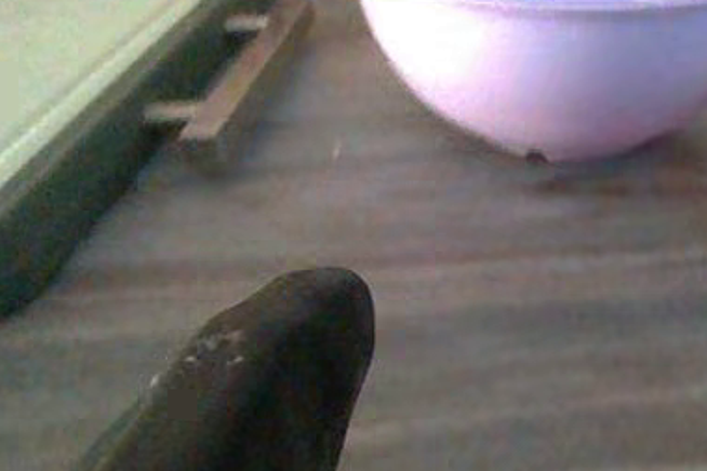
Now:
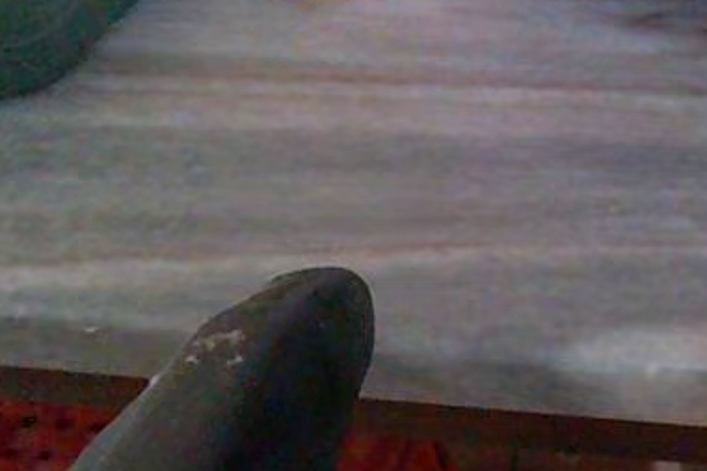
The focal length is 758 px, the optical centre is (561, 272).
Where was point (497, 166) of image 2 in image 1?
[422, 341]
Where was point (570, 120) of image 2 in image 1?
[485, 290]
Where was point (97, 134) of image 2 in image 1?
[68, 348]
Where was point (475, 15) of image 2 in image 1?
[402, 198]
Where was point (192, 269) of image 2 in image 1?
hidden
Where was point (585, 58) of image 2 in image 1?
[499, 229]
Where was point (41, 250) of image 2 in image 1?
[19, 463]
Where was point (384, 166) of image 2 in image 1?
hidden
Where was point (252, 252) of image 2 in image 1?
hidden
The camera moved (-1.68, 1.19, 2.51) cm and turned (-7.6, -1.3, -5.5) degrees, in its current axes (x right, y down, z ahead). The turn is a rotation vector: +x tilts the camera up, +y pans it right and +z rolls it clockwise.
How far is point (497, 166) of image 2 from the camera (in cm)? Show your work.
In image 1: (422, 341)
Lens distortion: small
Corrected for the turn = (422, 341) rotated by (7.6, 1.3, 5.5) degrees = (439, 228)
Disparity in y = 228 − 166 = 62 px
Pixels from centre = 228 − 272 = -44 px
Depth = (focal length × move down − pixels from centre × move ahead) / disparity = (758 × 1.19 − (-44) × 2.51) / 62 = (902.02 − (-110.44)) / 62 = 1012.46 / 62 = 16.3 cm
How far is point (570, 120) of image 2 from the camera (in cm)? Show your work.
In image 1: (485, 290)
Lens distortion: small
Corrected for the turn = (485, 290) rotated by (7.6, 1.3, 5.5) degrees = (505, 183)
Disparity in x = 505 − 570 = -65 px
Pixels from centre = 505 − 561 = -56 px
Depth = (focal length × move right − pixels from centre × move ahead) / disparity = (758 × (-1.68) − (-56) × 2.51) / (-65) = (-1273.44 − (-140.56)) / (-65) = -1132.88 / (-65) = 17.4 cm
